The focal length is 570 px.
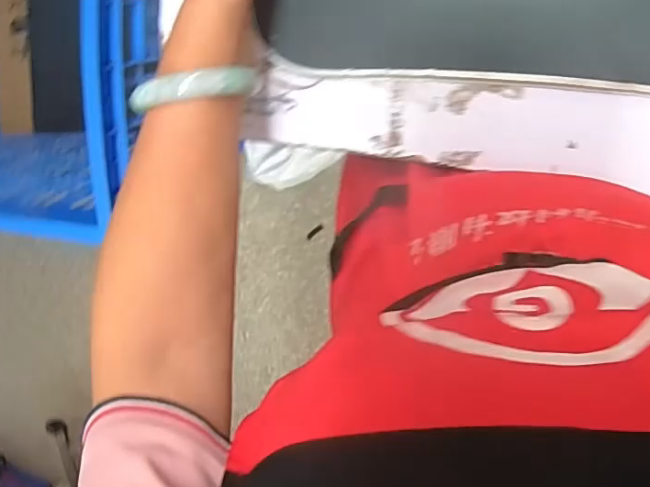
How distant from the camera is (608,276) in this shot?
0.22 m

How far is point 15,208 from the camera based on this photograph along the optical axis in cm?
82.3

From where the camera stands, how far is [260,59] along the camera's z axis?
38.3 centimetres

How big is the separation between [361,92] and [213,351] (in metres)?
0.20

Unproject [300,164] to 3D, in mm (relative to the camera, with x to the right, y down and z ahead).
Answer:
(-41, -132, 941)

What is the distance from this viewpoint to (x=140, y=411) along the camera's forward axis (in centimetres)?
24.6

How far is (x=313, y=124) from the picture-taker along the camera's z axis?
1.294ft

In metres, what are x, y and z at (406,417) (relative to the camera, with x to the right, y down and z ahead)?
(0.027, 0.060, 0.187)

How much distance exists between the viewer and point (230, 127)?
0.31 metres

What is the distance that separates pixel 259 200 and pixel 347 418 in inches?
41.77

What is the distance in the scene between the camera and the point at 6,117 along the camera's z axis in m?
1.23

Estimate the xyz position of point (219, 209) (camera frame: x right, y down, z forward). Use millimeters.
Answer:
(-57, -18, 303)

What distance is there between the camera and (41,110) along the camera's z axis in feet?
3.93

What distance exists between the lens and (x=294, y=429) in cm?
20.8
